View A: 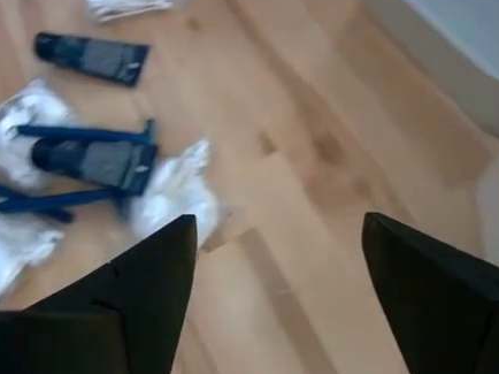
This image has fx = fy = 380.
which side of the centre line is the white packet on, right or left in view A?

left

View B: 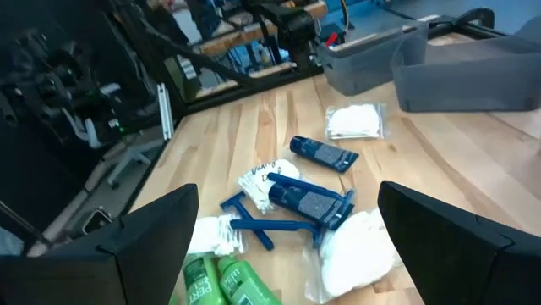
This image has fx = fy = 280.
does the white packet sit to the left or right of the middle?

right

